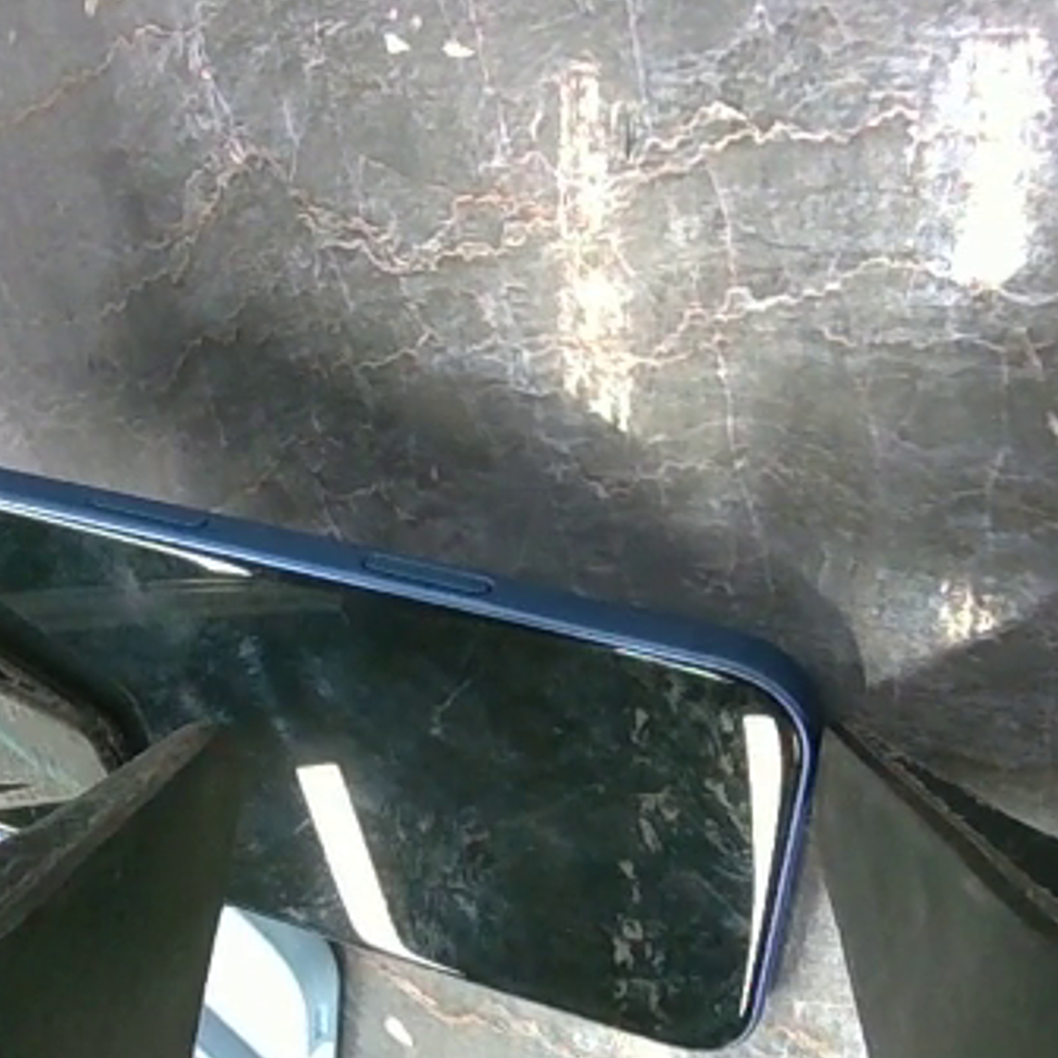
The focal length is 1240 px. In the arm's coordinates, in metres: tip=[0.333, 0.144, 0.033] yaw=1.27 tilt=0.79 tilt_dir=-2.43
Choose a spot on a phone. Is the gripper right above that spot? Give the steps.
Phone: at (540, 791)
Spot straight below the gripper: (574, 723)
Gap right in the picture: about -0.005 m
Gap up in the picture: about -0.013 m
Picture right, in the arm's axes = (cos(yaw), sin(yaw)) = (cos(1.27), sin(1.27)) = (0.296, 0.955)
Picture up, in the arm's axes = (-sin(yaw), cos(yaw)) = (-0.955, 0.296)
Move = gap right * picture right + gap up * picture up = -0.005 * (0.296, 0.955) + (-0.013) * (-0.955, 0.296) = (0.011, -0.009) m
Goal = tip + move = (0.333, 0.144) + (0.011, -0.009) = (0.344, 0.135) m
Length of the move = sqrt(0.011^2 + (-0.009)^2) = 0.014 m
Lined up (within 0.02 m)? 0.014 < 0.02, so yes
